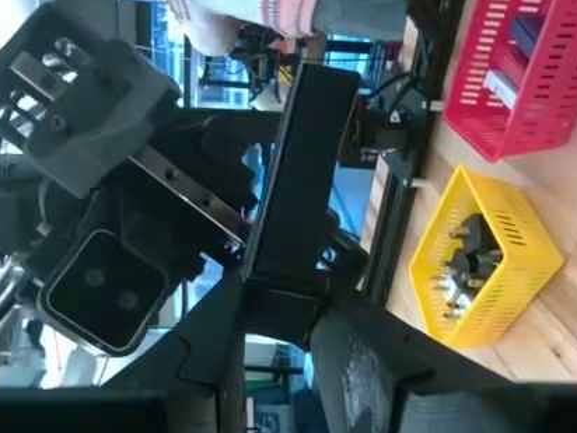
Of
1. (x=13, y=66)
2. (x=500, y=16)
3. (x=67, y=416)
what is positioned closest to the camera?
(x=67, y=416)

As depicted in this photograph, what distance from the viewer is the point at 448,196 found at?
0.449 metres

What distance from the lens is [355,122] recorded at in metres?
0.625

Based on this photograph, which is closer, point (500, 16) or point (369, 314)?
point (369, 314)

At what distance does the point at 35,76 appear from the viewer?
16.4cm

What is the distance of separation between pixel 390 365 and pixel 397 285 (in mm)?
677

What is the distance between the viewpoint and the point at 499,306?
40.2cm

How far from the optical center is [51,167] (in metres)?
0.154

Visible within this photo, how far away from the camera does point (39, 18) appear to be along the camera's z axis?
17.1 cm

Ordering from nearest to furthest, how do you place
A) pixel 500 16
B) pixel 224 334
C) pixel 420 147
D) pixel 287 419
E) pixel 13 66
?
pixel 224 334 < pixel 13 66 < pixel 500 16 < pixel 420 147 < pixel 287 419

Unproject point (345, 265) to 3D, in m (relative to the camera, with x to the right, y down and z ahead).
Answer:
(0.027, 0.024, 0.224)

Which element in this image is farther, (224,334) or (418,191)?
(418,191)

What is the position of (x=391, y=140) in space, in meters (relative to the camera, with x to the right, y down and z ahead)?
(0.138, -0.103, 0.635)

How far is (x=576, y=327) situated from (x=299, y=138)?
1.118 ft

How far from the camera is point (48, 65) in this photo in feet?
0.552

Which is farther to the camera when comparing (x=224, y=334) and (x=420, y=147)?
(x=420, y=147)

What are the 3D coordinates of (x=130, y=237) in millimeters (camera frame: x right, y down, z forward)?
(-67, 9, 188)

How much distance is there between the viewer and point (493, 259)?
1.351 feet

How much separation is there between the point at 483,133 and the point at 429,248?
5.35 inches

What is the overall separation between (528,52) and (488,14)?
6.8 cm

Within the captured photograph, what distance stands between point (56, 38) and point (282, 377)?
4924 millimetres

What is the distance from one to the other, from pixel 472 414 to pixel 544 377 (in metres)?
0.407

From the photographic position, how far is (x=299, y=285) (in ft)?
0.317
